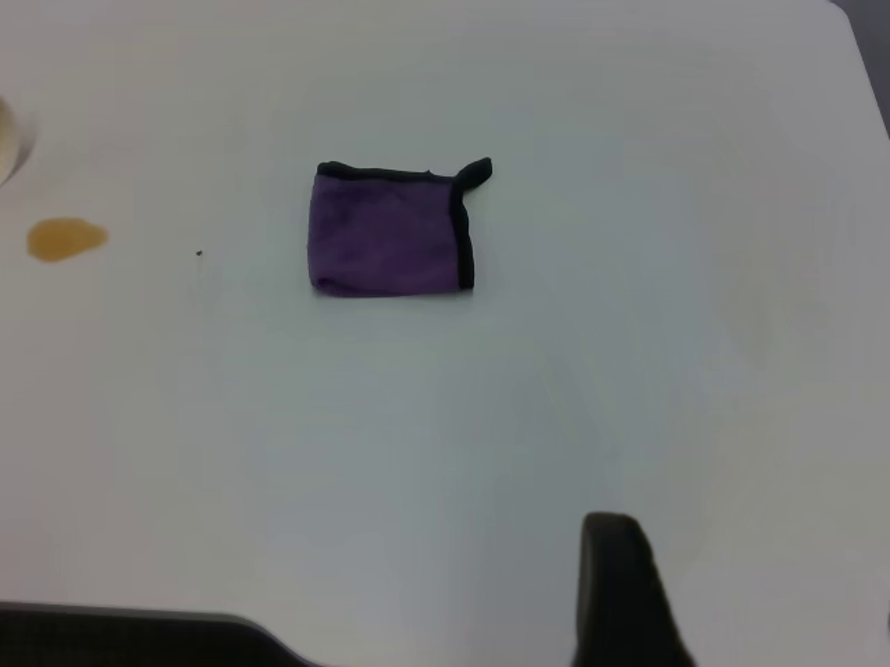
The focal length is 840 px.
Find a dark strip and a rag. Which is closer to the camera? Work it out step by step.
Dark strip: pixel (127, 641), depth ≈ 45.0 cm
Rag: pixel (392, 229), depth ≈ 59.1 cm
Compare the depths: 45.0 < 59.1
Answer: dark strip
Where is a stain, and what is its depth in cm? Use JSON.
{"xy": [64, 241], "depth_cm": 59.2}
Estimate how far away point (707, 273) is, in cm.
59.4
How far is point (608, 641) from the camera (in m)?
0.09
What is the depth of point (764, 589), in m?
0.47
